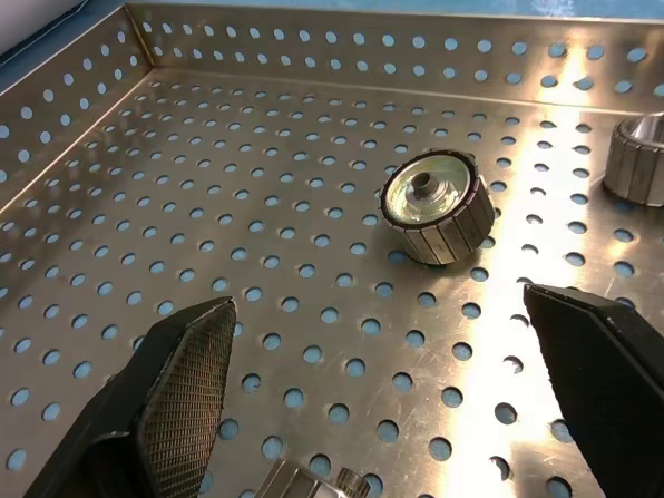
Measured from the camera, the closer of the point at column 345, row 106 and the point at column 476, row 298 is the point at column 476, row 298.
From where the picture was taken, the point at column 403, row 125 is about 22.0 cm away.
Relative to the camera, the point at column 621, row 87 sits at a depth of 19.3 cm.
